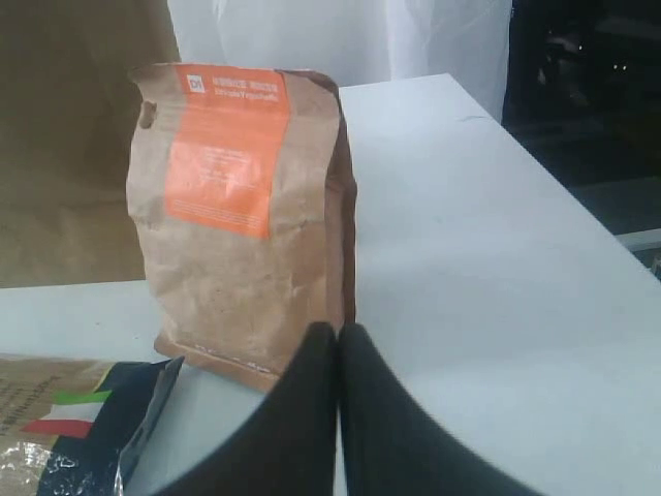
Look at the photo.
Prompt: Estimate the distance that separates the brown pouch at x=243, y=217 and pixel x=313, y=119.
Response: 64 millimetres

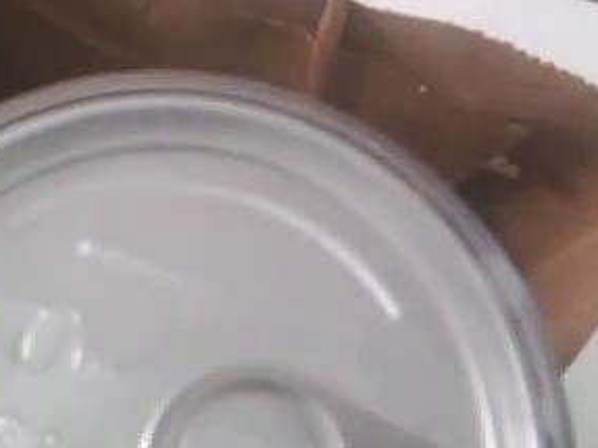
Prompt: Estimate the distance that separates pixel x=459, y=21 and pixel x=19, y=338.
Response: 433 millimetres

